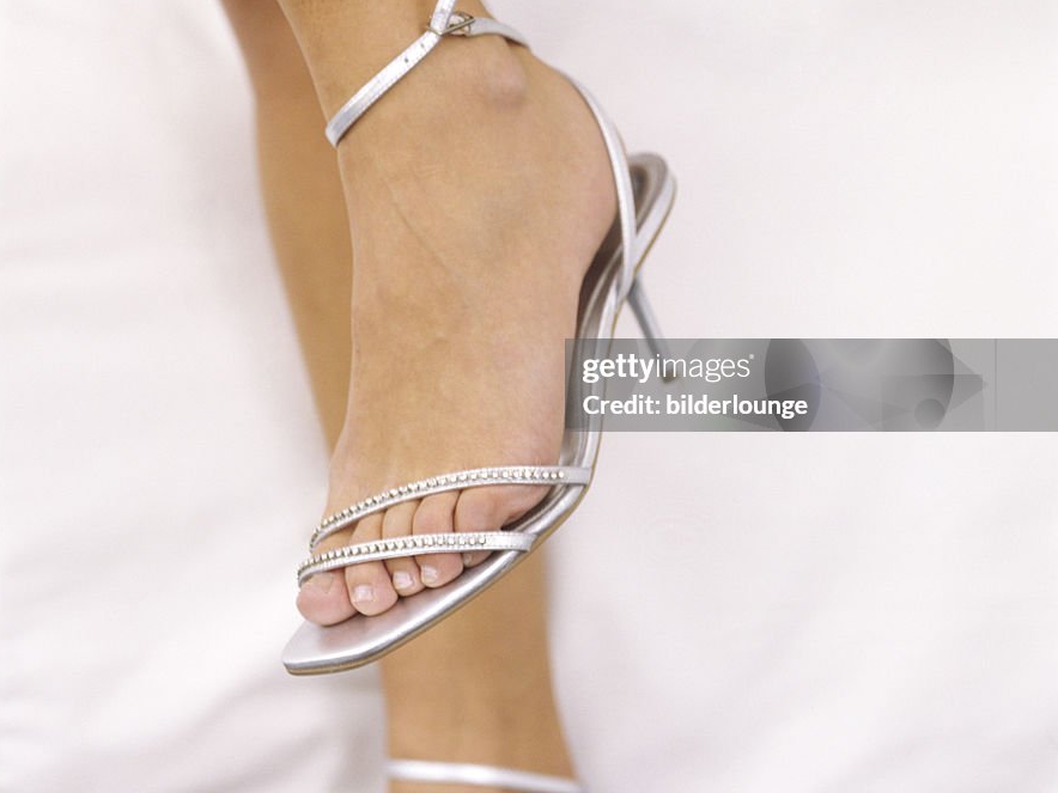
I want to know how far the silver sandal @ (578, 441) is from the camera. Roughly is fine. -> 77 cm
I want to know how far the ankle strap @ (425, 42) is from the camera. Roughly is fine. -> 75 cm
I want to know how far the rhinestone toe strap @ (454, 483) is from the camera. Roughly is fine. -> 74 cm
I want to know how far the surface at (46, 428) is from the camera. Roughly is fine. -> 92 cm
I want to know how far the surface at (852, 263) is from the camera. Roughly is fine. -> 95 cm
